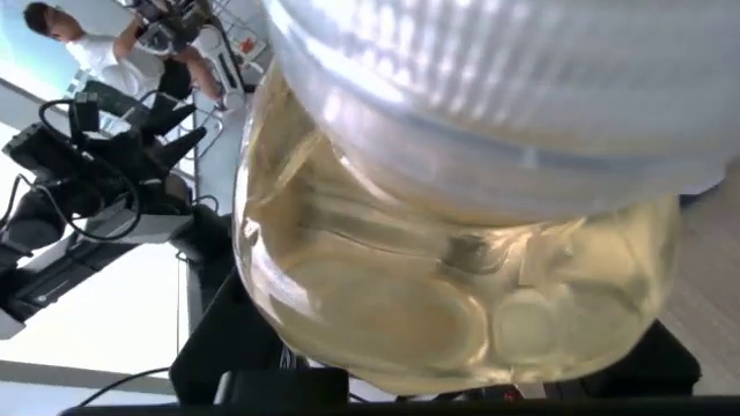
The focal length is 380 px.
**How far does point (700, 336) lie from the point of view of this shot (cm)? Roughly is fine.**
28 cm

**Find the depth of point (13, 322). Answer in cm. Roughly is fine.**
61 cm

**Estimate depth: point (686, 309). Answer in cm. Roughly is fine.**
29 cm

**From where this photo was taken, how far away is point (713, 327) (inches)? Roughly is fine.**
11 in

